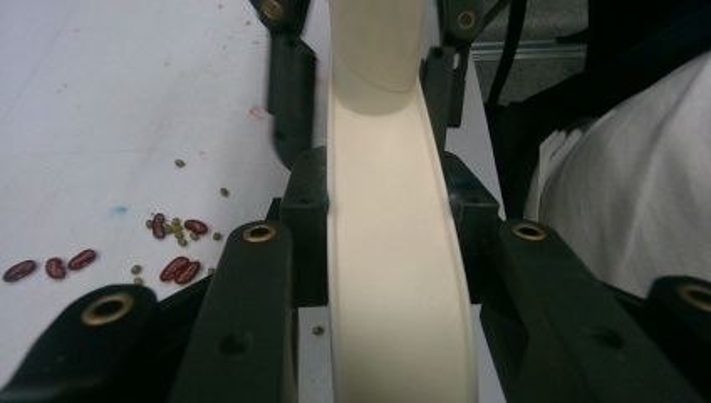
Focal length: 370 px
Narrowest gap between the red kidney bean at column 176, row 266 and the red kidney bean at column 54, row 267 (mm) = 57 millimeters
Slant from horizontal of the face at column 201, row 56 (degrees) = 0°
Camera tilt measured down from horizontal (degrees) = 60°
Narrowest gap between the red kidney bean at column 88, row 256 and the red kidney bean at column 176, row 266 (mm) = 45 millimeters
